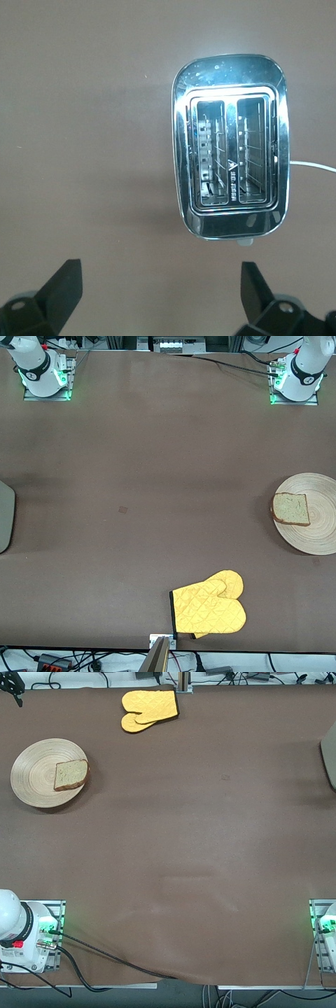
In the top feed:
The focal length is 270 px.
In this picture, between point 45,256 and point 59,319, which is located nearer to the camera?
point 59,319

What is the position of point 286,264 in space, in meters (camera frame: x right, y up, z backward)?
(0.254, -0.206, -0.563)

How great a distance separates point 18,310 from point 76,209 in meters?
0.487

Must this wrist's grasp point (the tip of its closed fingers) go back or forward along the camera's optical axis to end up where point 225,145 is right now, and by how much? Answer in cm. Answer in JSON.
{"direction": "forward", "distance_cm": 19.9}

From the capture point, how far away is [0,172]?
1.867 ft

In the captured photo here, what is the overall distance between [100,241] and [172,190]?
18.9 centimetres

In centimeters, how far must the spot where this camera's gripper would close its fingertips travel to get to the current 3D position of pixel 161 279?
45.8

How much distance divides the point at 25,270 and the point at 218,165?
1.610 ft

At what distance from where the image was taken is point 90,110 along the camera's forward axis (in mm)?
542

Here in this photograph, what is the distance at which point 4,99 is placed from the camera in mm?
549

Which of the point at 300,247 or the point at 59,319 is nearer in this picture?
the point at 59,319

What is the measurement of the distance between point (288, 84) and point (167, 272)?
0.458m

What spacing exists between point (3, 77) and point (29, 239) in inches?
13.11

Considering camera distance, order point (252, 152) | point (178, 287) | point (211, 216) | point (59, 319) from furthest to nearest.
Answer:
point (178, 287) → point (252, 152) → point (211, 216) → point (59, 319)

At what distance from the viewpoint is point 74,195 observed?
56.8 cm

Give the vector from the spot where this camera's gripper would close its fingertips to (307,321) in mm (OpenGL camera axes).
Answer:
(55, 2, 65)

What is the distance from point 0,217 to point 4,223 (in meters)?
0.016

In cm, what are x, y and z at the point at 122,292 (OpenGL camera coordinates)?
(-10.0, -27.2, -59.4)

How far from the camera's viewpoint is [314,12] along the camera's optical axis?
491mm

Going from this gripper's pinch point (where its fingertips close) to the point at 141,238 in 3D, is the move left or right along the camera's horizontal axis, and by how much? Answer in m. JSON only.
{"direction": "left", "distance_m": 0.054}

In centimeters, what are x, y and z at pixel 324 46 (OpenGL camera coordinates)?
(29.8, 23.2, -49.8)

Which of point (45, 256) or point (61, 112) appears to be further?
point (45, 256)

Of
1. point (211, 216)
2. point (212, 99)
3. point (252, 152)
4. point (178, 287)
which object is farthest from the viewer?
point (178, 287)

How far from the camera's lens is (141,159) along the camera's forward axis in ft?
1.804

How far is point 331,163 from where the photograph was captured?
1.729 feet

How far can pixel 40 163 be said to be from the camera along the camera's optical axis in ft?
1.846

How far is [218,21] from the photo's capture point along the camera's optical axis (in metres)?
0.505
